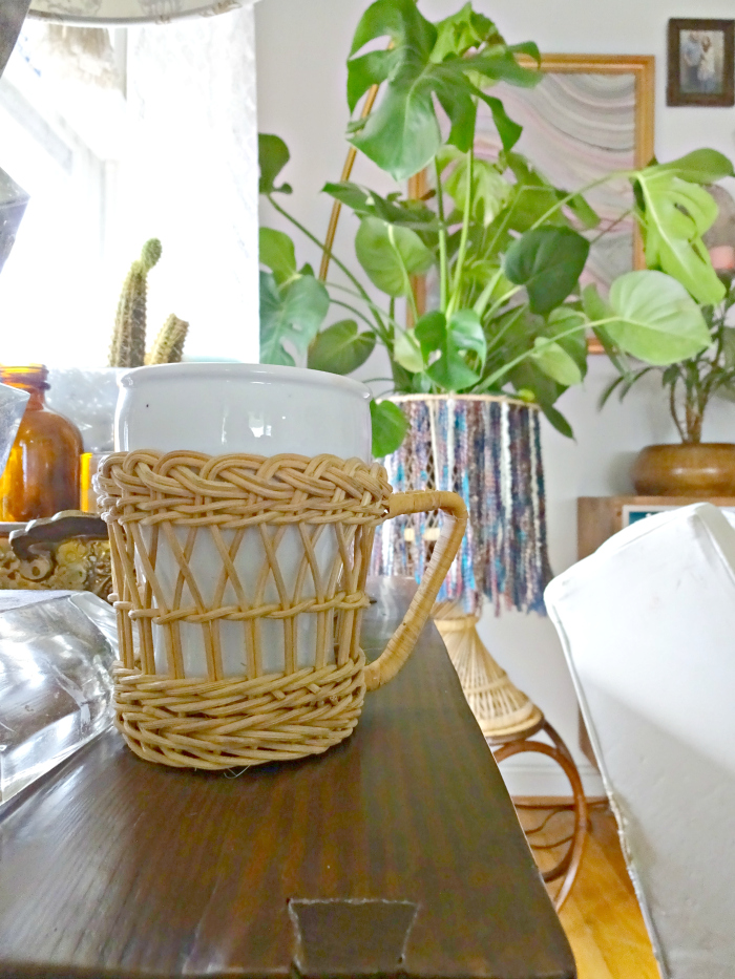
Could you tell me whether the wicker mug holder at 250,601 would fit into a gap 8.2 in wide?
yes
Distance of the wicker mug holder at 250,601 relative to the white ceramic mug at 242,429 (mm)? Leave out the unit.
55
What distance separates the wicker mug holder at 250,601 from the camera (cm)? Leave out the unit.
29.1
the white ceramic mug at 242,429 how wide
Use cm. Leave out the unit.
8.1
